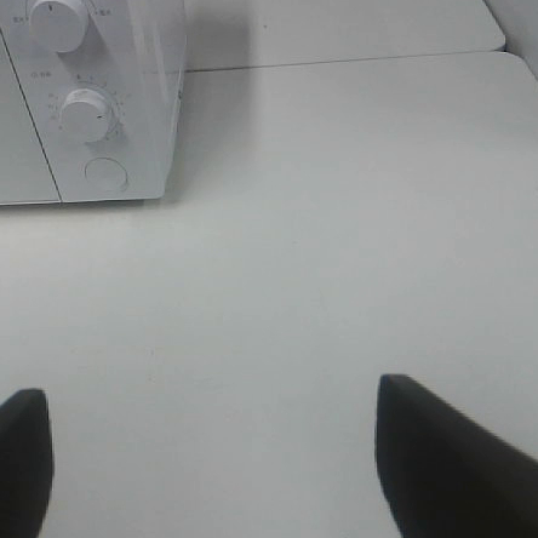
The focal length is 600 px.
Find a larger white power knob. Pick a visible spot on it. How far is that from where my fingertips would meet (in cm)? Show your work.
Where the fingertips would meet: pixel (230, 469), depth ≈ 11.6 cm
Larger white power knob: pixel (59, 19), depth ≈ 40.1 cm
Ahead = object depth − fingertip depth = 40.1 − 11.6 = 28.5 cm
Right of the fingertips ≈ -10.0 cm
Down from the fingertips ≈ -20.0 cm
Straight-line distance = √(ahead² + right² + down²) = √(28.5² + (-10.0)² + (-20.0)²) = 36.2 cm
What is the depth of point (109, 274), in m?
0.50
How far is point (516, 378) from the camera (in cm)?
40.1
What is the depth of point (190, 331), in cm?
44.9
